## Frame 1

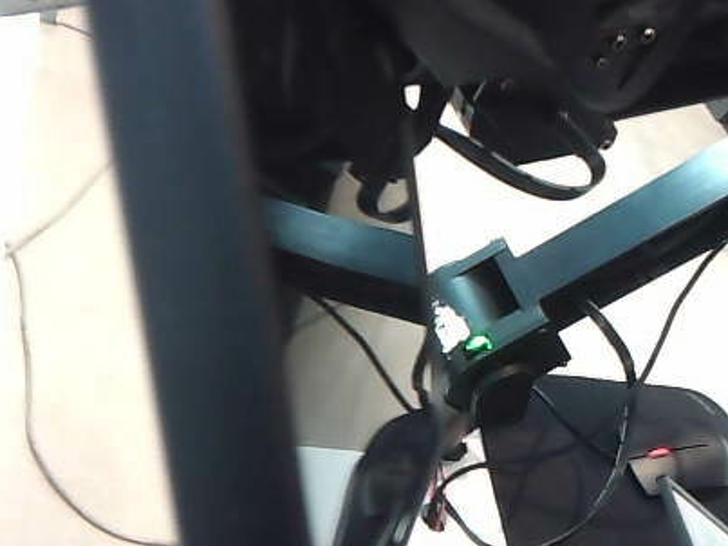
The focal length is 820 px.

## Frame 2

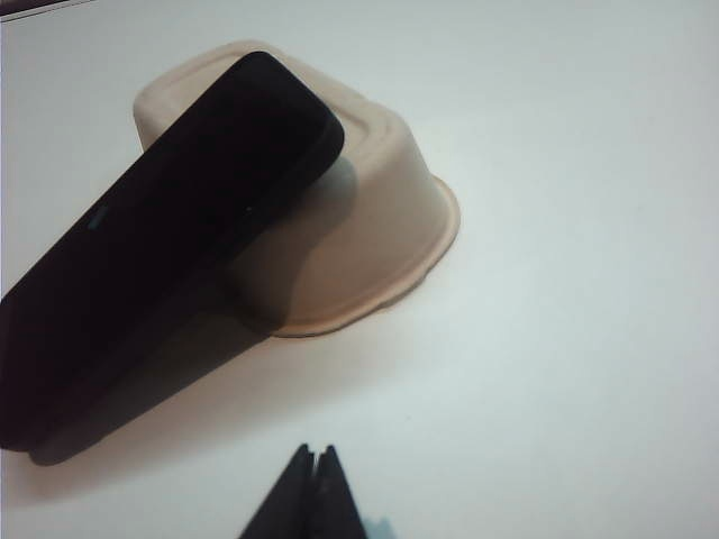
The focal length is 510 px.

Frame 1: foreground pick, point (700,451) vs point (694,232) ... Point (694,232).
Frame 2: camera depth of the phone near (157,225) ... 7.2 inches.
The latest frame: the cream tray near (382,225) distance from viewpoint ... 7.8 inches.
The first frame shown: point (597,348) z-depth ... 28.3 inches.
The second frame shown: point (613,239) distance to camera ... 8.2 inches.
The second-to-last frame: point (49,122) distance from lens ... 22.7 inches.
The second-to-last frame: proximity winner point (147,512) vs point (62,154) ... Point (147,512).
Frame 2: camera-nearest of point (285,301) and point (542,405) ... Point (542,405).
